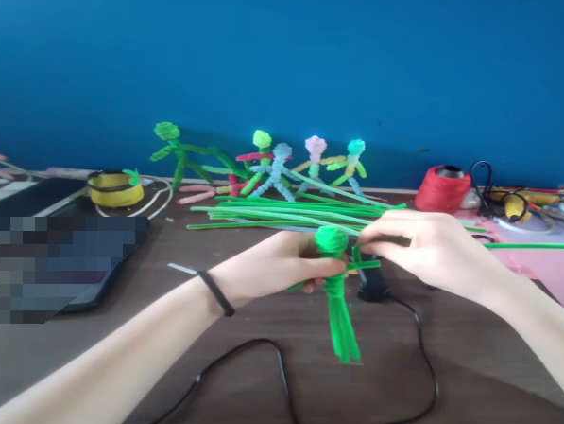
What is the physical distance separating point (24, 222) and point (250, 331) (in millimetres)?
369

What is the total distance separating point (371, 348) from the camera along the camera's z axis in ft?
0.91

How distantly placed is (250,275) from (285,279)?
0.081 ft

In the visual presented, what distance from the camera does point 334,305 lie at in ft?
0.83

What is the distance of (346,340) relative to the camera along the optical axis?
9.68 inches

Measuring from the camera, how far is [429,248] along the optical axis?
205 mm

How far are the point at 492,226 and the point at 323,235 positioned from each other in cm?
32.4

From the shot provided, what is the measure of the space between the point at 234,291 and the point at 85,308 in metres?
0.19

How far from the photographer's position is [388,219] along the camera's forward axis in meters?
0.23

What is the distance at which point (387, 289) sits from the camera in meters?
0.31

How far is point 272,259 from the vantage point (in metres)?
0.23

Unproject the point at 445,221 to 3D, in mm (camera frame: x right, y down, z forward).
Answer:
(121, 10, 206)

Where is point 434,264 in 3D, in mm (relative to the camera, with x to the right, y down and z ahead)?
(109, 51, 205)

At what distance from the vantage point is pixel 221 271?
0.22 metres

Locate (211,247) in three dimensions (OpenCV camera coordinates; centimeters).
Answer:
(-8.4, 5.8, 40.6)

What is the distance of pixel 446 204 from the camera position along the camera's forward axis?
0.41m

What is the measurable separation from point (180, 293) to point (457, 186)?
14.92 inches

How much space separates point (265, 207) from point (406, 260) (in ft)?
0.87
